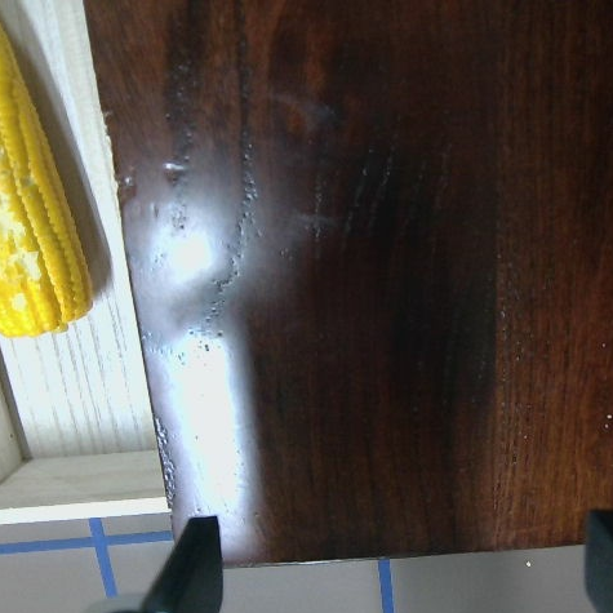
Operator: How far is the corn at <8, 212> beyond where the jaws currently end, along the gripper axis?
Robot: 13.6cm
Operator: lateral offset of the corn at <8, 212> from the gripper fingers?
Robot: 17.8cm to the left
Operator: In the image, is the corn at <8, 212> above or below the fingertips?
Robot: above
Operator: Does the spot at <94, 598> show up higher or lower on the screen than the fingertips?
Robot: lower
